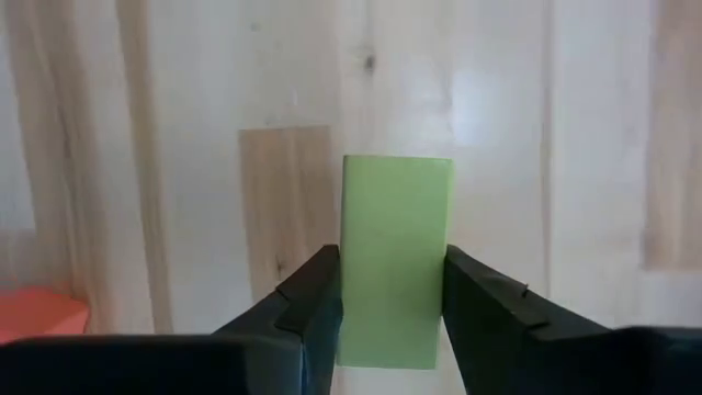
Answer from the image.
Prompt: In a swap of the green block at pixel <398, 188> and the red block at pixel <40, 313>, is the red block at pixel <40, 313>'s trip across the image toward the left or right? Format: JSON
Response: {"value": "right"}

Prompt: Switching this landscape shot to portrait by rotating it 90 degrees to the right, is the red block at pixel <40, 313> above or below the green block at pixel <398, 188>? Format: JSON
Response: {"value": "above"}

